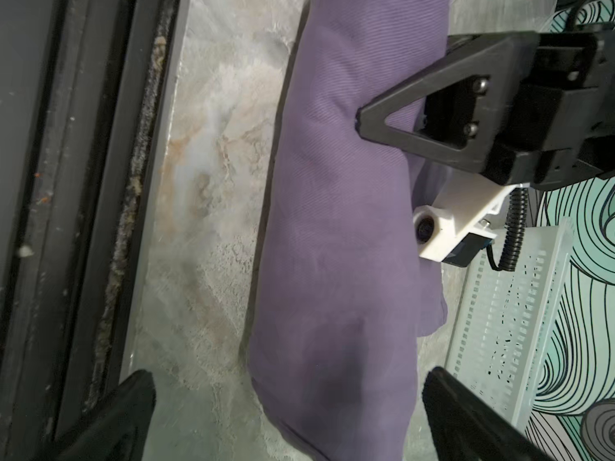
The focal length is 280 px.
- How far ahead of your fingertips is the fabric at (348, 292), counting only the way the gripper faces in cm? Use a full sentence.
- The forward offset of the fabric at (348, 292) from the gripper's fingertips along the gripper's pointing direction is 5 centimetres.
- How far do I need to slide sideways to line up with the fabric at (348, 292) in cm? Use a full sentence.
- Relative to the jaws, the side-to-side position of the fabric at (348, 292) is 4 centimetres to the right.
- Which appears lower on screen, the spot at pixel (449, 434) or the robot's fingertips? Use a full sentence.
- The spot at pixel (449, 434) is lower in the image.
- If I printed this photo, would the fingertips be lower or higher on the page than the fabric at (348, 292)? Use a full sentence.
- In the photo, the fingertips appear lower than the fabric at (348, 292).
